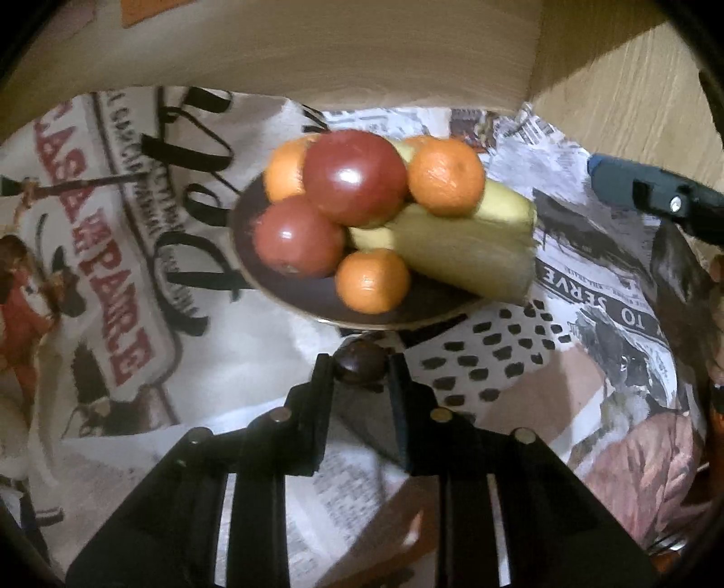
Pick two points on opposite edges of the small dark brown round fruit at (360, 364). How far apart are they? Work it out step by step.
Real size ≈ 2.2 cm
Edges: (360, 338), (360, 384)
Size in the image = 384 − 338 = 46 px
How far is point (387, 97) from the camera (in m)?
0.268
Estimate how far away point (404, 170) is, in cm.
11.6
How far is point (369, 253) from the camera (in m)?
0.132
